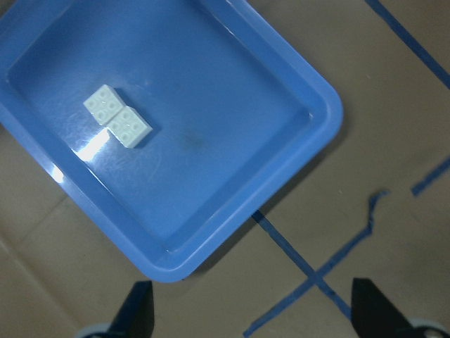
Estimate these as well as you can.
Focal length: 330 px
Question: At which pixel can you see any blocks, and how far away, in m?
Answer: column 104, row 104, 0.347 m

